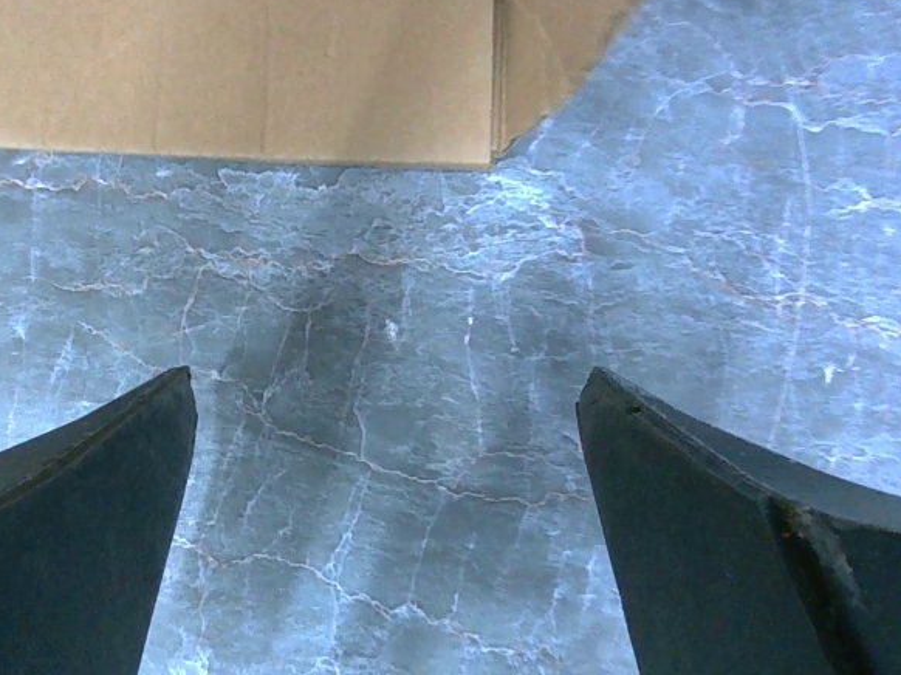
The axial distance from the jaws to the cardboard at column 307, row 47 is 8.3 centimeters.
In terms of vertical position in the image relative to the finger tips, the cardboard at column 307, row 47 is further up.
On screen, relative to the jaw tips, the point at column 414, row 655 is lower.
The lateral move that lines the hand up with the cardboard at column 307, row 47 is 2.1 centimeters to the left.
